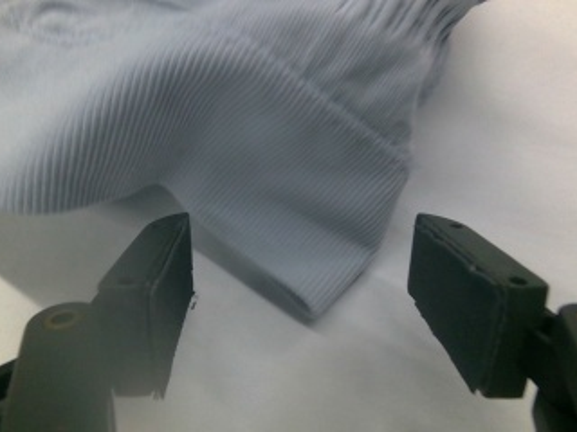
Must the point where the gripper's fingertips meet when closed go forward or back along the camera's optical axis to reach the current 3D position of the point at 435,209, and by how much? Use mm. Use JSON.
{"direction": "forward", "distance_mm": 26}

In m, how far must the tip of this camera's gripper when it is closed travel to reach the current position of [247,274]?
0.024

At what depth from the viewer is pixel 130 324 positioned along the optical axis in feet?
0.212

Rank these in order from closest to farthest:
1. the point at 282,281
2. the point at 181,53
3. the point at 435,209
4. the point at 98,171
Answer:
1. the point at 181,53
2. the point at 98,171
3. the point at 282,281
4. the point at 435,209

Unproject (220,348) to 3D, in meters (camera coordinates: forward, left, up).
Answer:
(0.113, 0.020, -0.039)

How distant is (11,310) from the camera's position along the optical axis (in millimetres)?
118

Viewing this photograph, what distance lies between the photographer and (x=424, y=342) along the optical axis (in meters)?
0.115

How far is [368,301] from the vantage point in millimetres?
121

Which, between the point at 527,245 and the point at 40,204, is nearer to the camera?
the point at 40,204

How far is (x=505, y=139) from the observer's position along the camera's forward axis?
0.512 feet

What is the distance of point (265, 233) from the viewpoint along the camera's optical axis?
9.9cm

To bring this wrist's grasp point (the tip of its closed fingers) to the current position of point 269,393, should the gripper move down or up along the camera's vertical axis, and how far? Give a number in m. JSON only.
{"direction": "down", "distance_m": 0.042}

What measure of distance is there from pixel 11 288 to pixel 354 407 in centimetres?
11.2

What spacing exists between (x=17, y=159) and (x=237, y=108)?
0.055 metres

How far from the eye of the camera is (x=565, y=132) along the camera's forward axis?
15.8cm

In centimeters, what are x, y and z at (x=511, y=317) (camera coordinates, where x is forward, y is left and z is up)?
(6.8, -3.8, -1.7)

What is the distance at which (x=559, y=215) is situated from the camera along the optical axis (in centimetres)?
13.8

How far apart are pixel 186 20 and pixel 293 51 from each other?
0.086 ft

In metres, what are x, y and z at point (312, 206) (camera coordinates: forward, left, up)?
(0.096, -0.006, 0.002)

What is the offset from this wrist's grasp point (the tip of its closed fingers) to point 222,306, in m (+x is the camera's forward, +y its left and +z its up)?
(0.007, 0.023, -0.022)

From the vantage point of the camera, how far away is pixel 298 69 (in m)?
0.094

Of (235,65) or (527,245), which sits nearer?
(235,65)

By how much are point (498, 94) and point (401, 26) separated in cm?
9.3

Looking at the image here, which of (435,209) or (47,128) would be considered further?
(435,209)

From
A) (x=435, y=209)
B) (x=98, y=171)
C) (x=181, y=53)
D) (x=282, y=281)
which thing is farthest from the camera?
(x=435, y=209)

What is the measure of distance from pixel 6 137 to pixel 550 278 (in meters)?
0.161

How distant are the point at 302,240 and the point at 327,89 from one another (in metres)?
0.039
